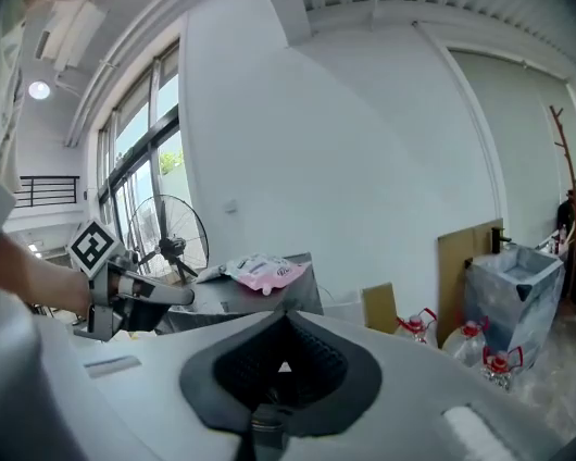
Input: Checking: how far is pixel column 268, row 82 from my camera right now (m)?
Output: 0.955 meters.
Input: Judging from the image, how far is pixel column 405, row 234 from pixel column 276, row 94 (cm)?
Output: 125.4 centimeters.
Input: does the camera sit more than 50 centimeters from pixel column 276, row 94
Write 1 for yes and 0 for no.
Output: 1
